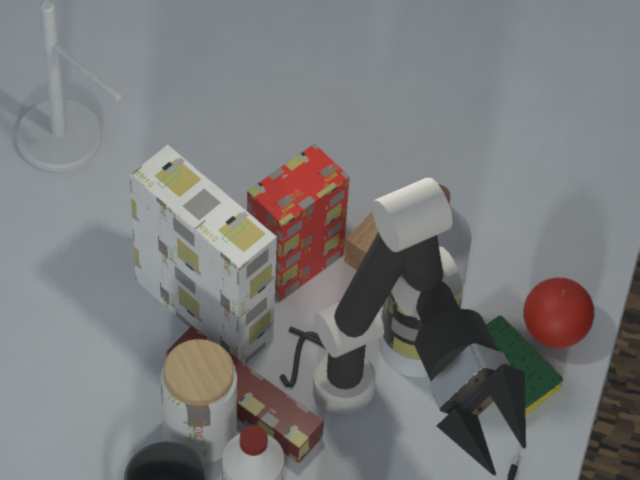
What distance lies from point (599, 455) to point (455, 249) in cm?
120.8

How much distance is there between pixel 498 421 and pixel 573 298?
16.5cm

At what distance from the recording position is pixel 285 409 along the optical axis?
271.6 centimetres

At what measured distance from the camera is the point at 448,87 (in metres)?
3.02

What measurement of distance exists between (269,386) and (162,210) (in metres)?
0.24

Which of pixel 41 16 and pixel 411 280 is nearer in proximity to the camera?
pixel 411 280

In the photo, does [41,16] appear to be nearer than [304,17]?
Yes

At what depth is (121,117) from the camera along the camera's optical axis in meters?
2.98

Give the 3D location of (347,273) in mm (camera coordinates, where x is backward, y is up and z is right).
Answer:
(-2863, -40, 33)

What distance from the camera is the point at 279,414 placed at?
2712mm

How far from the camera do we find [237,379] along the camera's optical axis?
8.972 feet

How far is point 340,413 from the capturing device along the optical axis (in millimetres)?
2754

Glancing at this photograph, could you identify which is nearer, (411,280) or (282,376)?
(411,280)

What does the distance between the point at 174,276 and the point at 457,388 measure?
487mm

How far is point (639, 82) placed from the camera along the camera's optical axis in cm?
303.1

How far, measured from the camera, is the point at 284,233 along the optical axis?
2.72 m

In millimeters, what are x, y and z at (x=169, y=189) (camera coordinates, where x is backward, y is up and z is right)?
(-2651, 55, -165)
